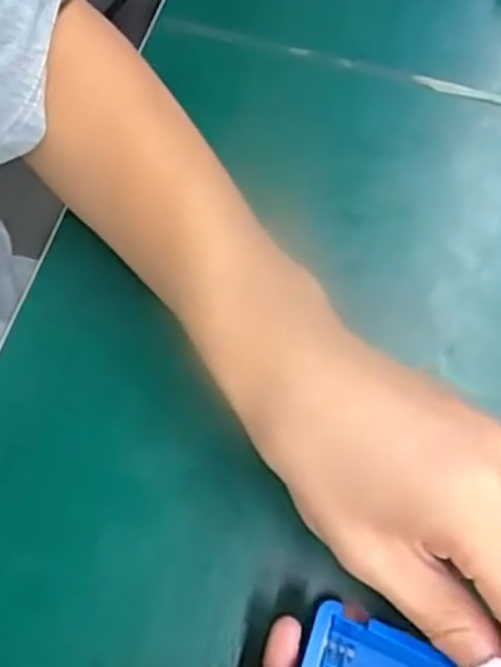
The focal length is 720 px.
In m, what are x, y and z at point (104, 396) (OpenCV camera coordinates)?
(-0.065, 0.026, 0.324)

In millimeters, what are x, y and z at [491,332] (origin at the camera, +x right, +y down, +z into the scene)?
(109, -3, 339)

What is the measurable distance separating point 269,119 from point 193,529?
0.672 ft

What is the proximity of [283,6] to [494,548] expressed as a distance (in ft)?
1.157

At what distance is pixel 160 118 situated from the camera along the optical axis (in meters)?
0.312

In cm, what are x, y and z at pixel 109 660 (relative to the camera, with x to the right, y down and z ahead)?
(-5.6, 12.6, 30.3)

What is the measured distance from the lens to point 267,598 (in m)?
0.306

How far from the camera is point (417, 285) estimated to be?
344 mm

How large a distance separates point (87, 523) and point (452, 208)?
224mm

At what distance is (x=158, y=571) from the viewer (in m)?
0.313

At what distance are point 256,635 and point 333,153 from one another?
220 millimetres

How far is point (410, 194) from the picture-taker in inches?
14.10

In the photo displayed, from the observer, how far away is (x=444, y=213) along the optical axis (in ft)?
1.166

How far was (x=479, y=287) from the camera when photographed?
0.345 m

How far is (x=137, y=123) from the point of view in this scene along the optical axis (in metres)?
0.305

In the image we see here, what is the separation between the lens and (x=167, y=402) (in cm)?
32.3

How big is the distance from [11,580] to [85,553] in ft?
0.101
